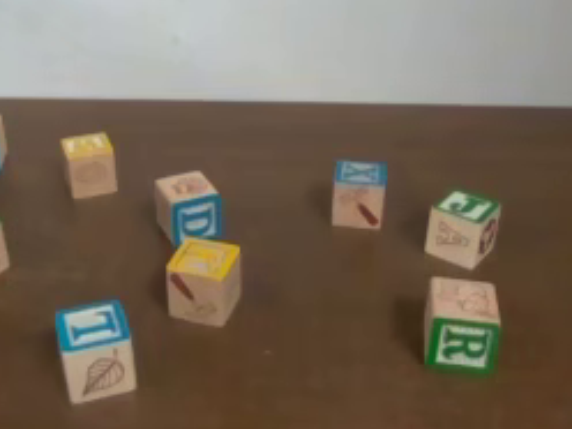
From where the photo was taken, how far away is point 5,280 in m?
0.407

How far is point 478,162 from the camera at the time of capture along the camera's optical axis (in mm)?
540

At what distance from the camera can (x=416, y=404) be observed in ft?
1.112

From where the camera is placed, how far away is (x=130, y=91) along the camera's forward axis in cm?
62.6

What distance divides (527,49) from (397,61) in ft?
0.336

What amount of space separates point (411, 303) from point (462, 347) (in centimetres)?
5.3

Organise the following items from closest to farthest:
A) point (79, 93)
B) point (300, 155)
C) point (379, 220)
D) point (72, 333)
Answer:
point (72, 333), point (379, 220), point (300, 155), point (79, 93)

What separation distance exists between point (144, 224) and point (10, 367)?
135mm

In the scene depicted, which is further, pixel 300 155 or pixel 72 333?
pixel 300 155

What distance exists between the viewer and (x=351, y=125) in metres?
0.589

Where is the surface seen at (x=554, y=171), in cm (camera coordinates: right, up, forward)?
(18.6, 3.0, 53.2)

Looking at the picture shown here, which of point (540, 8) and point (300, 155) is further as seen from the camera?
point (540, 8)

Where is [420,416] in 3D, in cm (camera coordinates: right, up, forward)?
(5.8, -8.8, 33.4)

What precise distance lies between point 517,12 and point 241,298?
0.348 metres

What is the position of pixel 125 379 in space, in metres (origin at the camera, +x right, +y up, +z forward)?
(-0.072, -0.074, 0.335)

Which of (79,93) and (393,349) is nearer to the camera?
(393,349)

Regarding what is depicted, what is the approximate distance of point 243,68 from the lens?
616 millimetres

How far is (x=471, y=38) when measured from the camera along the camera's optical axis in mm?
605

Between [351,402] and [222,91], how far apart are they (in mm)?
353

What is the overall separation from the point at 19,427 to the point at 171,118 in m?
0.326

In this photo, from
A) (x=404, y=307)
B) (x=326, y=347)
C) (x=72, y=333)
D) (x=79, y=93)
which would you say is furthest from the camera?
(x=79, y=93)

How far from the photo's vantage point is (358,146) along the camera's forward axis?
0.557 m

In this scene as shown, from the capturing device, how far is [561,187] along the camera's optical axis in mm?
513
